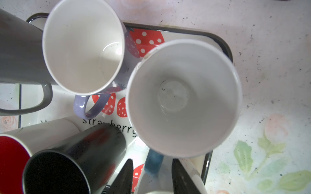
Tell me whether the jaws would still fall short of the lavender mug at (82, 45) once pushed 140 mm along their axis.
No.

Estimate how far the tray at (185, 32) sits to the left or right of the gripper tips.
50 mm to the right.

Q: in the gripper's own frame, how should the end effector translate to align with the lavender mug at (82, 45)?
92 mm to the left, 86 mm up.

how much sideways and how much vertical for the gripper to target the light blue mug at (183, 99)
51 mm to the right, 15 mm up.

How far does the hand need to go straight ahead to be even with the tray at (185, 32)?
121 mm.

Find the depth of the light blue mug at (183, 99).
170 mm.

